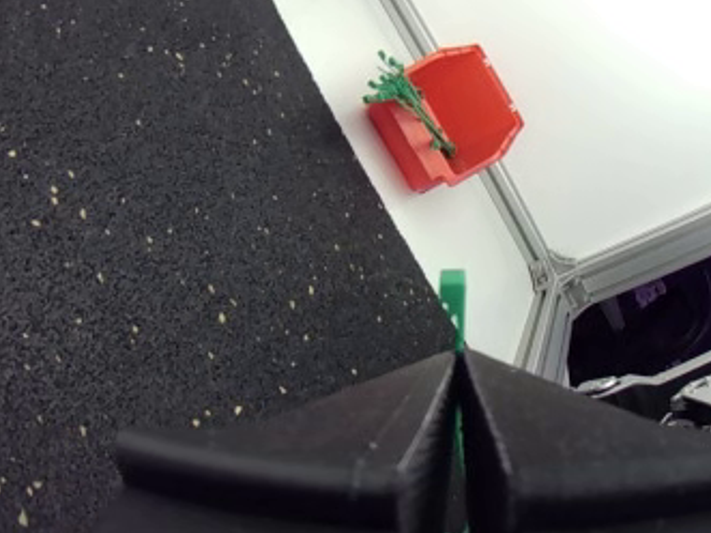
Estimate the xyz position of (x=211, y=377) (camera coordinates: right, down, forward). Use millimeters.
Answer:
(-90, 67, 285)

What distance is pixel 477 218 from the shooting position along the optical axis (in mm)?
731

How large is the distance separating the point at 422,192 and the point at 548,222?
342mm

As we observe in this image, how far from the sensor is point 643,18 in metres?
0.60

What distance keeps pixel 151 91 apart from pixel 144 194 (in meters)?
0.08

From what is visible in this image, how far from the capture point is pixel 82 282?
9.48 inches

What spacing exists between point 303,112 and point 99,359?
31.0cm

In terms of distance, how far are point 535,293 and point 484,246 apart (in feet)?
0.56

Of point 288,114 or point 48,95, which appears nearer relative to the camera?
point 48,95

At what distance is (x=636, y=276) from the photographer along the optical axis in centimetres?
74.7

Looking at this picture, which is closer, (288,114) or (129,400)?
(129,400)

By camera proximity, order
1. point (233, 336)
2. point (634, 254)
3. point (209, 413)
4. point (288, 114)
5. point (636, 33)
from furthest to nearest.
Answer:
1. point (634, 254)
2. point (636, 33)
3. point (288, 114)
4. point (233, 336)
5. point (209, 413)

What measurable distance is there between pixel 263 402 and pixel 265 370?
0.074 ft

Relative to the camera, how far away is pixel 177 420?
0.26m

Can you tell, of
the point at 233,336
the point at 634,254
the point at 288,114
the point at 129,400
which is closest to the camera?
the point at 129,400

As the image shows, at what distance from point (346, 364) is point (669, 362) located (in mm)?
833

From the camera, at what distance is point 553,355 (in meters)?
0.67

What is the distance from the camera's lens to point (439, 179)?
1.804 ft

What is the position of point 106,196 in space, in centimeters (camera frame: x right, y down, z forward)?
(-15.4, -3.9, 26.9)

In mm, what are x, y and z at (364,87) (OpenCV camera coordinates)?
(5, -229, 598)

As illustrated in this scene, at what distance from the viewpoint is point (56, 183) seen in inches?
9.56

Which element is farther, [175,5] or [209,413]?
[175,5]

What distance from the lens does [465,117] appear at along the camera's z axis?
698mm
